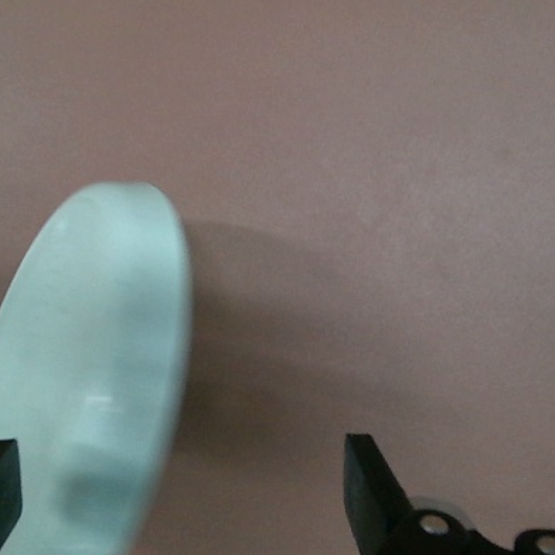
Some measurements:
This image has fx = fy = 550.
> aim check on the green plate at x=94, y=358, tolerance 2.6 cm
Nope
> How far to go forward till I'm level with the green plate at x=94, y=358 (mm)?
About 15 mm.
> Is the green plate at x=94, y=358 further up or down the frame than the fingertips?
Up.
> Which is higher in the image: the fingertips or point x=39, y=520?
The fingertips.
